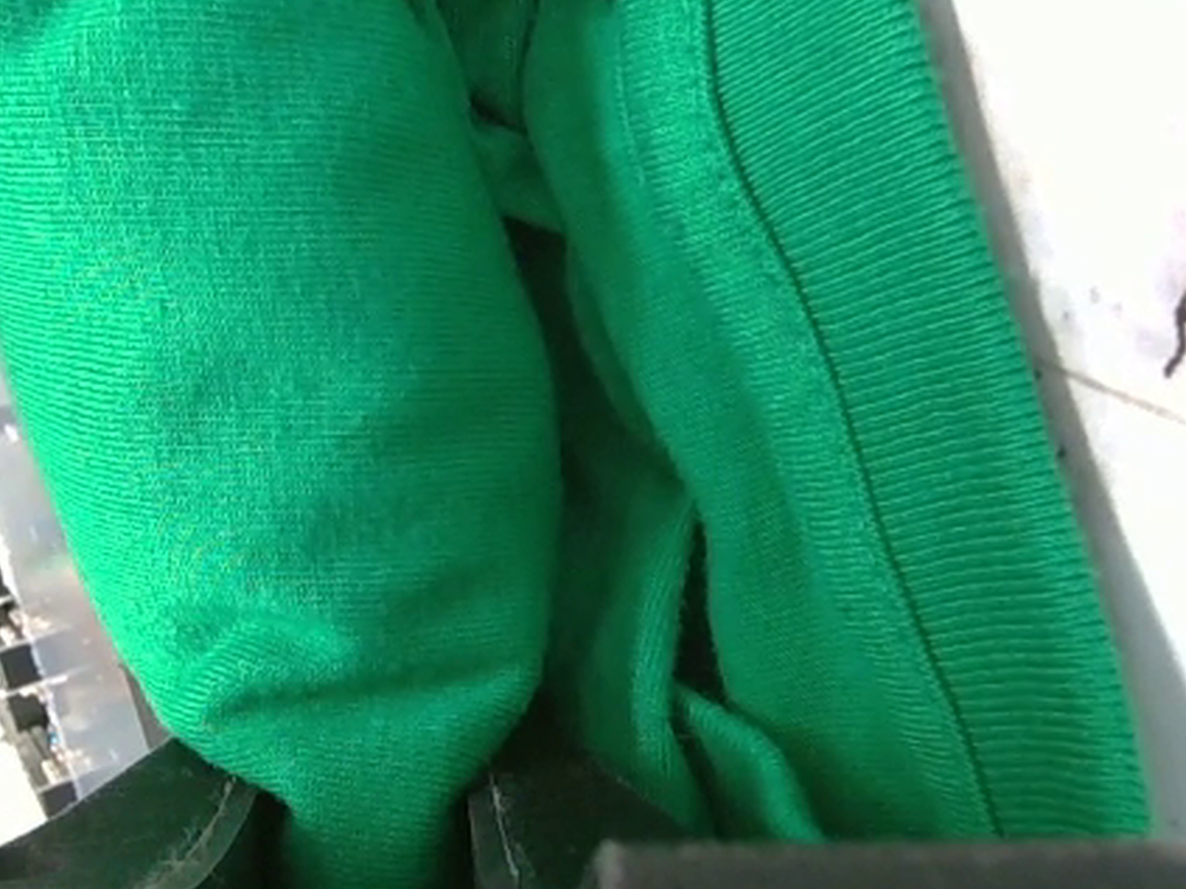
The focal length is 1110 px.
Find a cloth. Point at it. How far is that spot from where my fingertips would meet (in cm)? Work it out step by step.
Where the fingertips would meet: pixel (389, 653), depth ≈ 14.9 cm
Cloth: pixel (503, 335), depth ≈ 10.0 cm
Ahead = object depth − fingertip depth = 10.0 − 14.9 = -4.9 cm
Right of the fingertips ≈ 1.2 cm
Down from the fingertips ≈ -3.5 cm
Straight-line distance = √(ahead² + right² + down²) = √((-4.9)² + 1.2² + (-3.5)²) = 6.1 cm
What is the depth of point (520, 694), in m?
0.104
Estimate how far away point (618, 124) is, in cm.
10.3
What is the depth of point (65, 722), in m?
0.731
